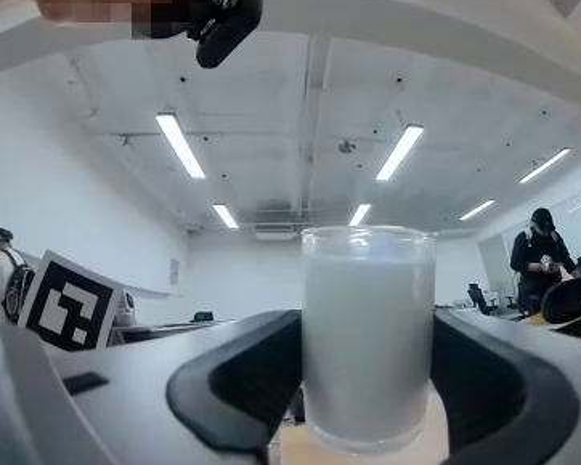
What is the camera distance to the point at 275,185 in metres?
4.696

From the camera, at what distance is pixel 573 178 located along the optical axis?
108.17 inches

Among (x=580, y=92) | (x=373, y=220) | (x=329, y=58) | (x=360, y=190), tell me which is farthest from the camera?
(x=373, y=220)

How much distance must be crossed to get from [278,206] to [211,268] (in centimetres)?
243.2

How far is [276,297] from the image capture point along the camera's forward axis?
6.141 meters

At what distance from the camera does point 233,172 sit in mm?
4268

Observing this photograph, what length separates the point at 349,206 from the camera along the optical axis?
19.575 ft

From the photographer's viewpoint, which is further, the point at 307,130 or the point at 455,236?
the point at 455,236

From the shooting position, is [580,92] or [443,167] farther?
[443,167]

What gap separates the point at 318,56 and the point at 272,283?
515.1cm

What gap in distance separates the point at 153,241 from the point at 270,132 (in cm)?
352.7

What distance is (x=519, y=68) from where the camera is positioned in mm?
695

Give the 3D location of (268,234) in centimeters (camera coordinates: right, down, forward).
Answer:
(-52.4, 6.1, 607.7)

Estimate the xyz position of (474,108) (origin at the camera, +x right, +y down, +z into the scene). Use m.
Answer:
(2.684, -1.855, 2.636)

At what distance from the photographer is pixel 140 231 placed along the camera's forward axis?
4.699 meters

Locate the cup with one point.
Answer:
[368, 326]

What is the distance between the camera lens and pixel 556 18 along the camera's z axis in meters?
0.936

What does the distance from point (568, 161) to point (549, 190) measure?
86.0cm
